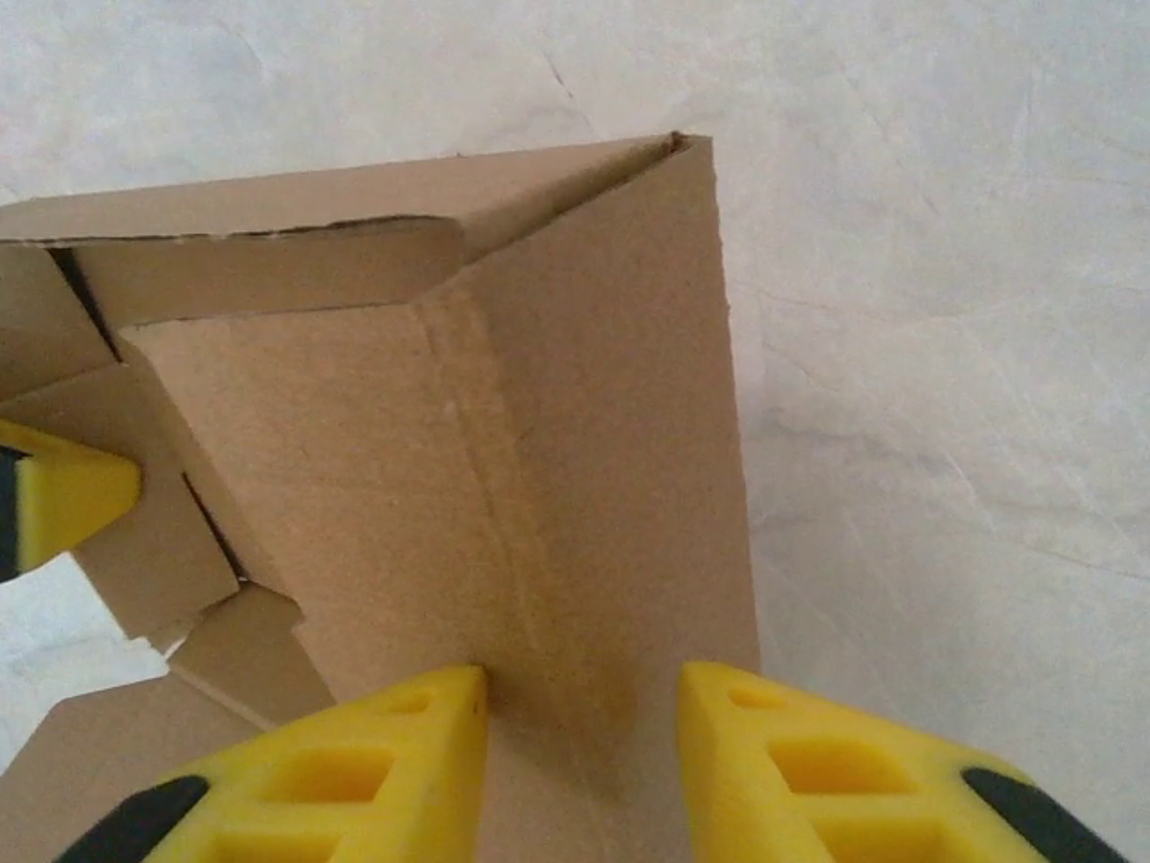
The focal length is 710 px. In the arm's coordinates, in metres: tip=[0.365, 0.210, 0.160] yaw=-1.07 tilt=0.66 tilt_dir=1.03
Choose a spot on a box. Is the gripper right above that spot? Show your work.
Box: pixel (437, 385)
Going straight down, the gripper lands at: (577, 700)
Offset right in the picture ~ -0.004 m
Offset up in the picture ~ 0.038 m
Picture right, in the arm's axes = (cos(yaw), sin(yaw)) = (cos(-1.07), sin(-1.07)) = (0.480, -0.877)
Picture up, in the arm's axes = (-sin(yaw), cos(yaw)) = (0.877, 0.480)
Move = offset right * picture right + offset up * picture up = -0.004 * (0.480, -0.877) + 0.038 * (0.877, 0.480) = (0.031, 0.022) m
New position = tip + move = (0.365, 0.210) + (0.031, 0.022) = (0.396, 0.232) m
Length of the move = sqrt(0.031**2 + 0.022**2) = 0.038 m
Lined up (within 0.02 m)? 0.038 >= 0.02, so no
